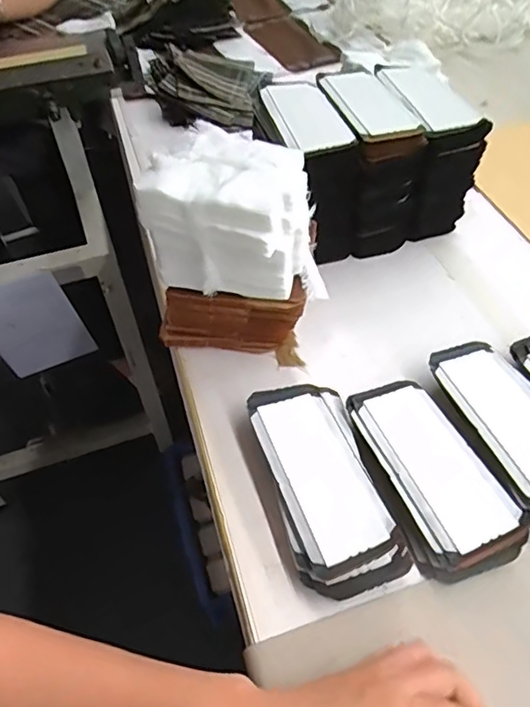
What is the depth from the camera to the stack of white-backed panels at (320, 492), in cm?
45.2
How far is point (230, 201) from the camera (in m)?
0.430
